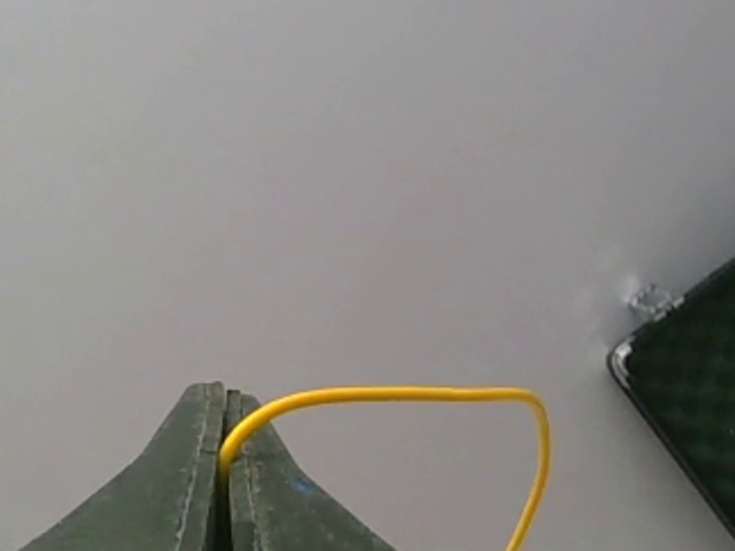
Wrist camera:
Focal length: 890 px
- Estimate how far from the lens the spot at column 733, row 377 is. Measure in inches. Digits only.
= 28.3
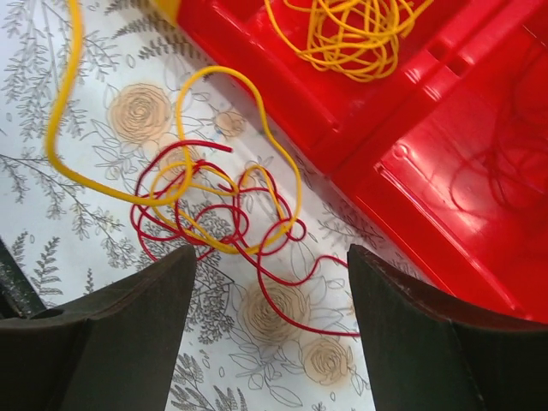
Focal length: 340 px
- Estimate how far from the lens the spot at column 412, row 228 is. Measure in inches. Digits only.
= 6.4
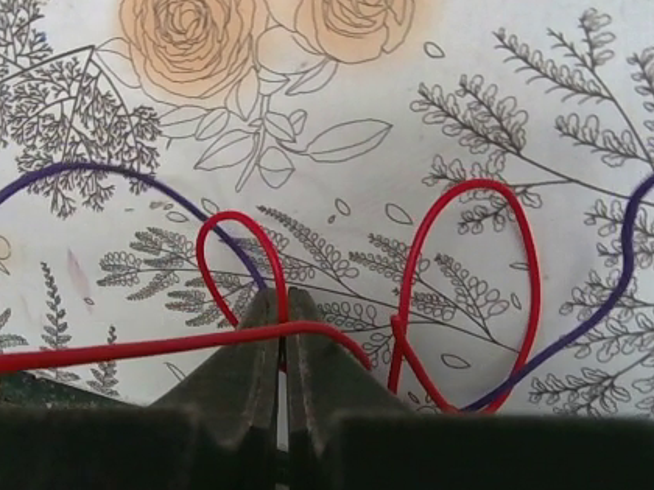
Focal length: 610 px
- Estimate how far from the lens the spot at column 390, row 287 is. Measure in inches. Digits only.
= 5.7
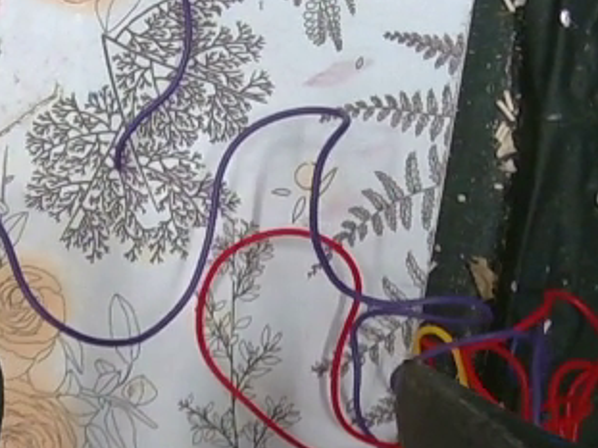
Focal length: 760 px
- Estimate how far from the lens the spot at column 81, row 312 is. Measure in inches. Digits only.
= 8.3
